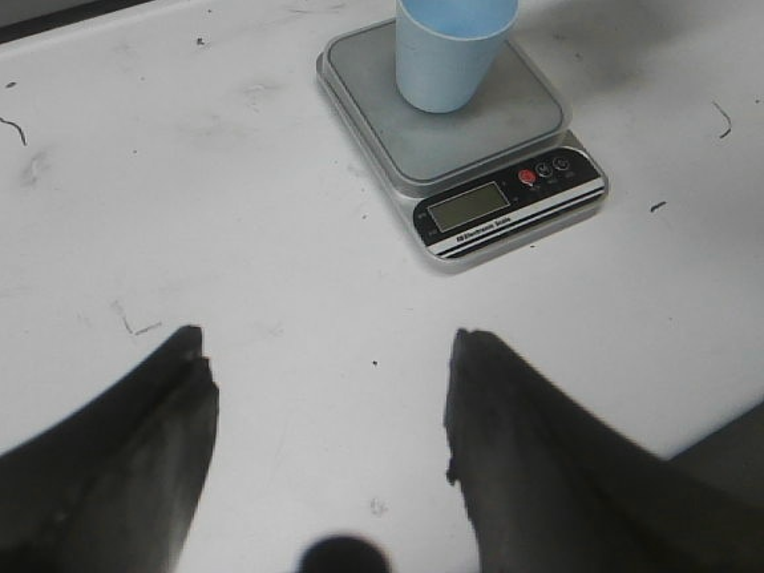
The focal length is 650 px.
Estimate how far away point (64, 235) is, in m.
0.438
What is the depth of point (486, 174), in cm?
45.2
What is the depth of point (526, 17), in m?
0.565
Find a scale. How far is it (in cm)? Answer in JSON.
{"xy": [493, 174], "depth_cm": 45.2}
